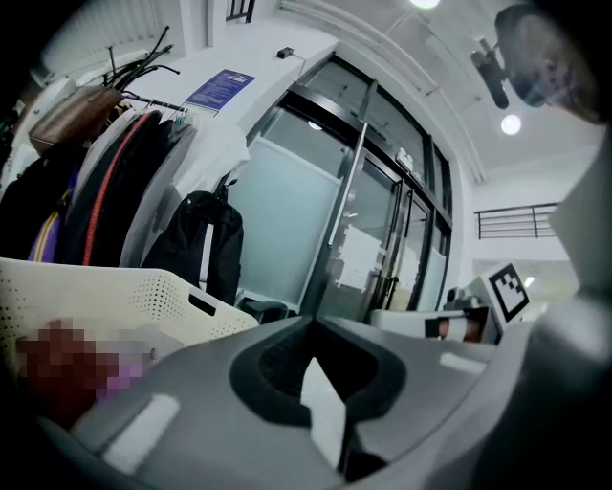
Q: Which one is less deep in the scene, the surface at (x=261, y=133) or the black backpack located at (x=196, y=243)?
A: black backpack located at (x=196, y=243)
